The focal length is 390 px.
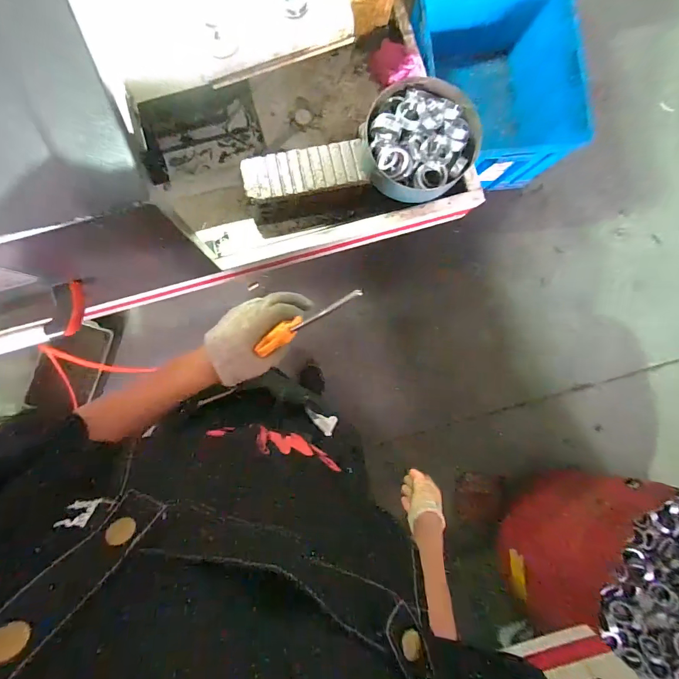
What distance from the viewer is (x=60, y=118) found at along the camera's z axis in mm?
290

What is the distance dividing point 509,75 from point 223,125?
109.7 cm

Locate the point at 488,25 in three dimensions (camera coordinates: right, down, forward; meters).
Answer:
(0.483, -1.032, 1.287)

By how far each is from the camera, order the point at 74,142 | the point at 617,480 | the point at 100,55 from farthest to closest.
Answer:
the point at 617,480 > the point at 100,55 > the point at 74,142

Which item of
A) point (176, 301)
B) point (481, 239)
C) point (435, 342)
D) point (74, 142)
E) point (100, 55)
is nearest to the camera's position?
point (74, 142)

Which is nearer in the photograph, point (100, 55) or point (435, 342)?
point (100, 55)

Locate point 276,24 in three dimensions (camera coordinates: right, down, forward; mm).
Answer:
(-108, -530, 627)

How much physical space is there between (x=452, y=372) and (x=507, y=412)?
0.275 m

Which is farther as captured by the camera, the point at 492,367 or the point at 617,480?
the point at 492,367

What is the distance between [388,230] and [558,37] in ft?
3.490

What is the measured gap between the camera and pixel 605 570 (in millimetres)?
1119

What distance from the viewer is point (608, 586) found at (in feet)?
3.499

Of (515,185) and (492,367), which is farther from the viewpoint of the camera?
(492,367)

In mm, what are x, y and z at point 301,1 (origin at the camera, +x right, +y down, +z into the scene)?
(-62, -548, 608)

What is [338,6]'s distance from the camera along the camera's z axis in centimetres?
61.9

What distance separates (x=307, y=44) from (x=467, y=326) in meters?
1.363

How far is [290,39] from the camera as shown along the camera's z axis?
25.04 inches

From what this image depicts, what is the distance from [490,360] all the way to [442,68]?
1151mm

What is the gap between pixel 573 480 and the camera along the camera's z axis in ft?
4.376

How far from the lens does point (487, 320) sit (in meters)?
1.730

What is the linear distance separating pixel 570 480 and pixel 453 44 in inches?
58.35

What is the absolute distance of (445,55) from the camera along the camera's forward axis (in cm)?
134.4

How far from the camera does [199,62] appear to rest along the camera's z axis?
623 millimetres
